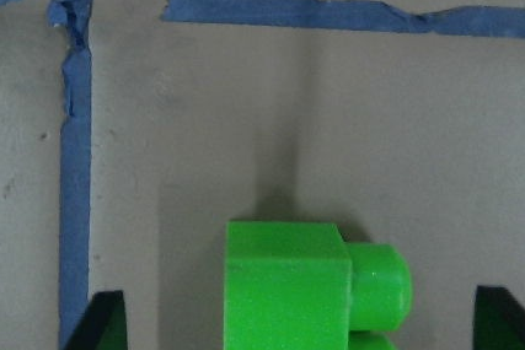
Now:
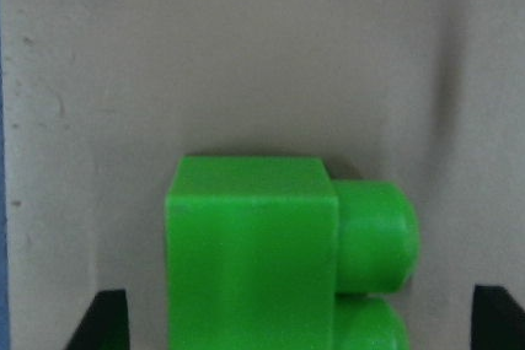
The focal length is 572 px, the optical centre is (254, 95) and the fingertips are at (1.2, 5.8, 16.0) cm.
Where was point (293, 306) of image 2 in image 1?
[317, 342]
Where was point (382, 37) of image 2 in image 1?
[383, 131]
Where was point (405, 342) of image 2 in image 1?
out of view
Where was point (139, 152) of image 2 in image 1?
[195, 218]
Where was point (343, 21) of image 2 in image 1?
[353, 119]
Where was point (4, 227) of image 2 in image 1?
[86, 276]
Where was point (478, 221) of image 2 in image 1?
[458, 273]
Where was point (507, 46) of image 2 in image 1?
[478, 138]
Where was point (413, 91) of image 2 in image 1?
[407, 172]
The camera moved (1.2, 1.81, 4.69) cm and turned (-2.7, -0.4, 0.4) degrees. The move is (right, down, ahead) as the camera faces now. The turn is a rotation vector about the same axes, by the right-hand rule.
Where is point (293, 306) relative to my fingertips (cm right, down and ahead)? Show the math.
Same point in image 1: (317, 342)
Lens distortion: small
Without the rotation = (317, 342) rotated by (2.7, 0.4, -0.4) degrees = (321, 310)
Parallax in x = 321 - 293 = 28 px
Pixels from centre = 321 - 254 = 67 px
Depth = (focal length × move right - pixels from centre × move ahead) / parallax = (572 × 1.2 - 67 × 4.69) / 28 = (686.4 - 314.23) / 28 = 372.17 / 28 = 13.3 cm
Right of the camera = (x - centre x) × depth / focal length = (293 - 254) × 13.3 / 572 = 0.9 cm
Down from the camera = (y - centre y) × depth / focal length = (306 - 95) × 13.3 / 572 = 4.9 cm
From the fingertips = (right, down, depth) - fingertips = (0.9, 4.9, 13.3) - (1.2, 5.8, 16.0) = (-0.3, -0.9, -2.7) cm
Is that point where the fingertips would close? maybe
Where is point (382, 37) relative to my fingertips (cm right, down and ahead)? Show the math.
Same point in image 1: (383, 131)
Lens distortion: small
Without the rotation = (383, 131) rotated by (2.7, 0.4, -0.4) degrees = (387, 103)
Parallax in y = 103 - 37 = 66 px
Pixels from centre = 103 - 95 = 8 px
Depth = (focal length × move down - pixels from centre × move ahead) / parallax = (572 × 1.81 - 8 × 4.69) / 66 = (1035.32 - 37.52) / 66 = 997.8 / 66 = 15.1 cm
Right of the camera = (x - centre x) × depth / focal length = (382 - 254) × 15.1 / 572 = 3.4 cm
Down from the camera = (y - centre y) × depth / focal length = (37 - 95) × 15.1 / 572 = -1.5 cm
From the fingertips = (right, down, depth) - fingertips = (3.4, -1.5, 15.1) - (1.2, 5.8, 16.0) = (2.2, -7.3, -0.9) cm
Is that point where the fingertips would close? no
